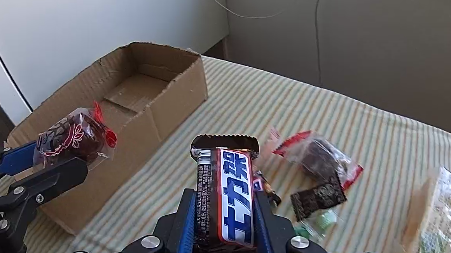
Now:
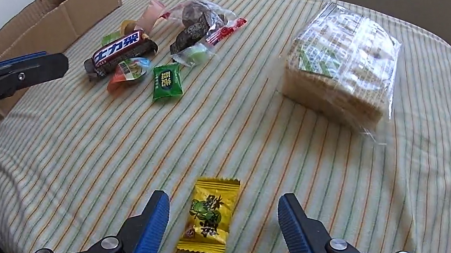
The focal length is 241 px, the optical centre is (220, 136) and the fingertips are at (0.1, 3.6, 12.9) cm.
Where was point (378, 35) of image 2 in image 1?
out of view
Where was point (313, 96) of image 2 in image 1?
out of view
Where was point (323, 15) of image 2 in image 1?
[440, 191]
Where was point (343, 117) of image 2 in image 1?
out of view
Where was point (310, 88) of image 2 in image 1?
out of view
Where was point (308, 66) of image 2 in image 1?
out of view
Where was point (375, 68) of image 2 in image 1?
out of view
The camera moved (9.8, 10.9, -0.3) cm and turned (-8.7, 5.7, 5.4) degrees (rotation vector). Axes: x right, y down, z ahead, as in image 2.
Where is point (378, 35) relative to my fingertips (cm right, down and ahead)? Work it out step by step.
In image 1: out of view, so can't triangulate
Estimated depth ≈ 15.4 cm
Right of the camera ≈ 13.0 cm
Down from the camera ≈ -8.3 cm
Offset = (right, down, depth) - fingertips = (13.0, -8.3, 15.4) - (0.1, 3.6, 12.9) = (12.9, -11.9, 2.5) cm
Between the fingers? no
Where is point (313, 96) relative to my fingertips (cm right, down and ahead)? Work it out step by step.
In image 1: out of view, so can't triangulate
Estimated depth ≈ 15.5 cm
Right of the camera ≈ 6.3 cm
Down from the camera ≈ -2.8 cm
Offset = (right, down, depth) - fingertips = (6.3, -2.8, 15.5) - (0.1, 3.6, 12.9) = (6.2, -6.4, 2.6) cm
Between the fingers? no
